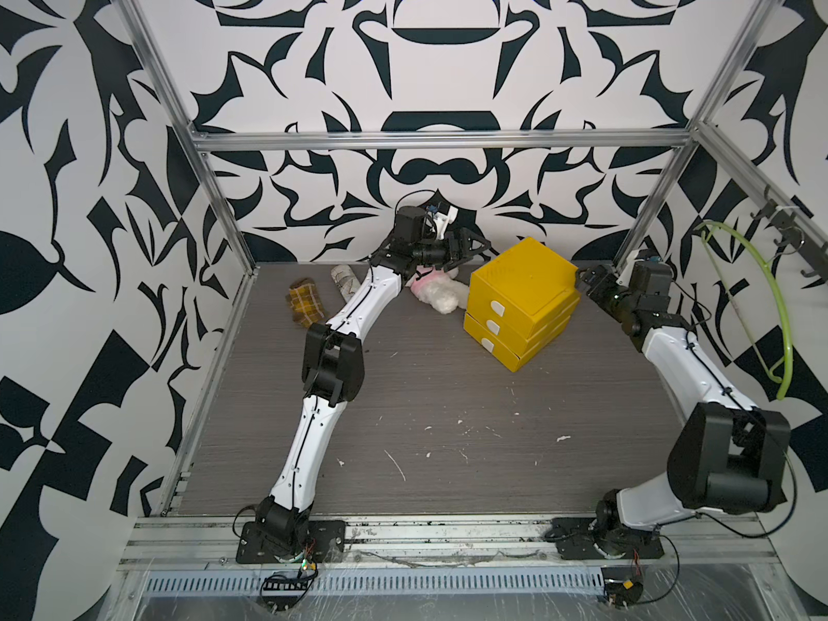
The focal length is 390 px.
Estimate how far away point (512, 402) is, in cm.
94.1
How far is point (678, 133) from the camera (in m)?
0.943
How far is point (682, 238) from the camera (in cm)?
99.7
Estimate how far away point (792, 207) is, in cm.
69.6
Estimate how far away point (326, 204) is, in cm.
110.7
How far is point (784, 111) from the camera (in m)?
0.722
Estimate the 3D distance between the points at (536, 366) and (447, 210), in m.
0.455
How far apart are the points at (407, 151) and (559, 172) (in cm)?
40.6
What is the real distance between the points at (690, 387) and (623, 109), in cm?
70.4
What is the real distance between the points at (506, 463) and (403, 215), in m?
0.576
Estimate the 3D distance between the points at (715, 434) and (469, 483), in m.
0.508
